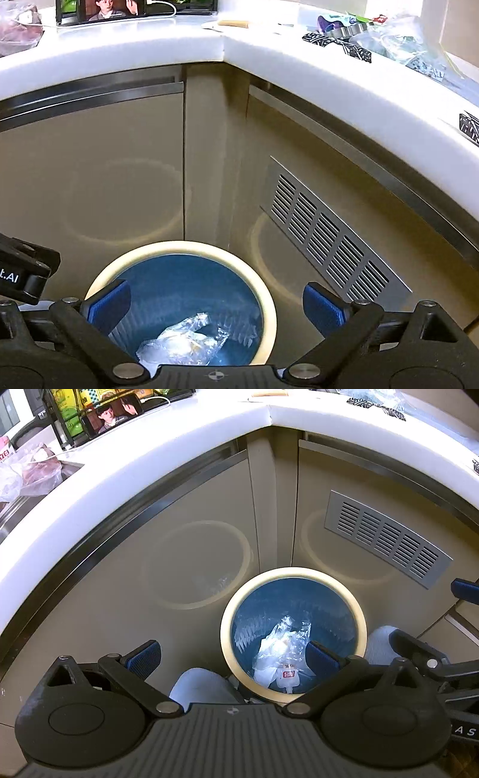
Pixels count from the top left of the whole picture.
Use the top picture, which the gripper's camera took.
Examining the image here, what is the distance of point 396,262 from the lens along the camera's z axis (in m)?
0.24

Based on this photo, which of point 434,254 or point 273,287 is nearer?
point 434,254

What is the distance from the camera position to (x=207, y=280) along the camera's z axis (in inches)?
20.91

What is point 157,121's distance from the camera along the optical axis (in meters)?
0.38

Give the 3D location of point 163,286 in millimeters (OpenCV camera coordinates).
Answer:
(-146, 177, 545)

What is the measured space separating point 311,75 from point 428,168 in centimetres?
13.4

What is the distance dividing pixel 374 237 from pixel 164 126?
0.971ft

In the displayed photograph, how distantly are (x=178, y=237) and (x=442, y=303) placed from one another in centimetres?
44.4

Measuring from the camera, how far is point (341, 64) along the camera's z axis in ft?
0.78

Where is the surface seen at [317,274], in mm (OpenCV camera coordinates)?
(96, 97, 347)

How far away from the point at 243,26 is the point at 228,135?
0.559ft

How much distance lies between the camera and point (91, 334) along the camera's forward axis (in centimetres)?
6.6

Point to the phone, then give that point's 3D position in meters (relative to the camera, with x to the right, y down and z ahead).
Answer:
[111,6], at (-0.285, -0.446, 0.553)

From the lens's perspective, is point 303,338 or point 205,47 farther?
point 303,338

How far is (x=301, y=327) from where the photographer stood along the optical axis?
0.40 meters

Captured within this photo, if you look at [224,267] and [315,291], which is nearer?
[315,291]

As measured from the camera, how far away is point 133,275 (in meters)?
0.49

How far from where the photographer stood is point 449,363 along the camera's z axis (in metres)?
0.05
